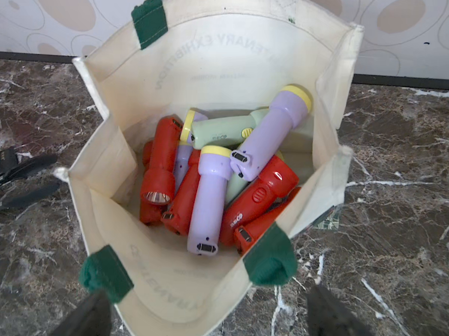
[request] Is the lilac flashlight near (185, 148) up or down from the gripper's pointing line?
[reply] down
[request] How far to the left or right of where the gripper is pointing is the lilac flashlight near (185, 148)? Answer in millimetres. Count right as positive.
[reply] -35
